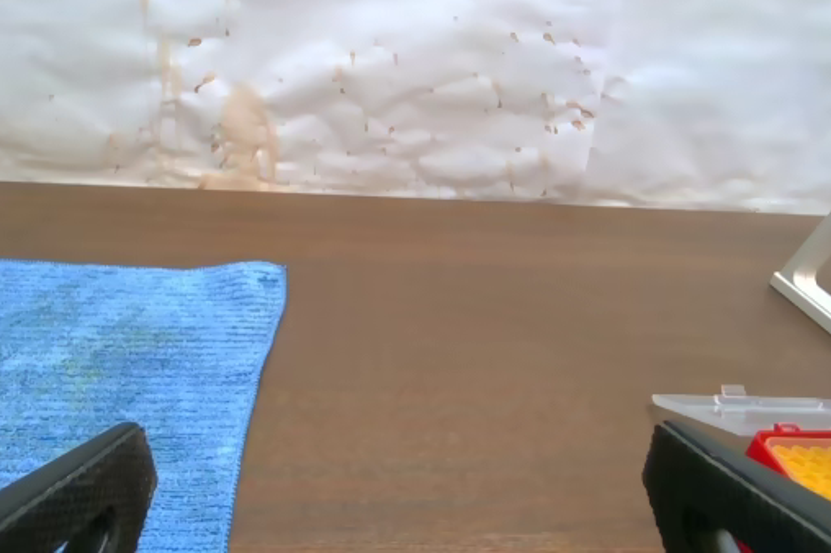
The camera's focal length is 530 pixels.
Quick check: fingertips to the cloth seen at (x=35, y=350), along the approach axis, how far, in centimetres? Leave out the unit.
20.7

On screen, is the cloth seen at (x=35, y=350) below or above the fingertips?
above

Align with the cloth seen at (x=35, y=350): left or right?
left

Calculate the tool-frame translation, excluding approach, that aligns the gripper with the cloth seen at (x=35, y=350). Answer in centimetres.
25.4 to the left; 14.2 down

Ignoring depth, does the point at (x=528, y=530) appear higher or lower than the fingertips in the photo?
lower

